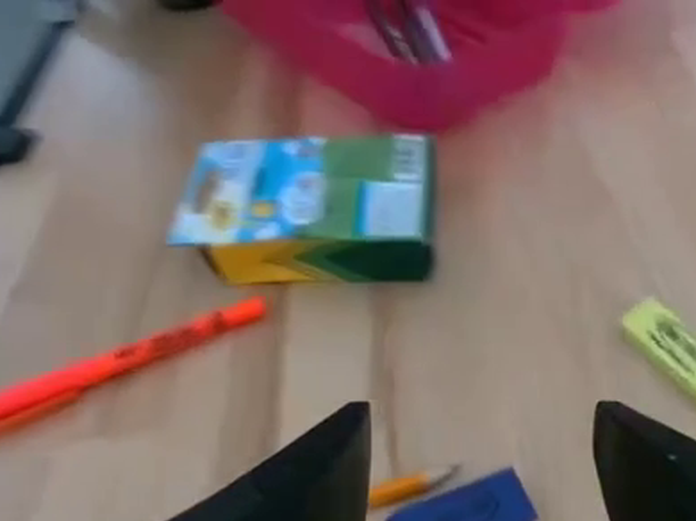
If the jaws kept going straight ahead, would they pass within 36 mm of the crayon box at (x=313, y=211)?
No
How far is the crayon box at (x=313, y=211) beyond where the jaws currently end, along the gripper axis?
The crayon box at (x=313, y=211) is 163 mm ahead.
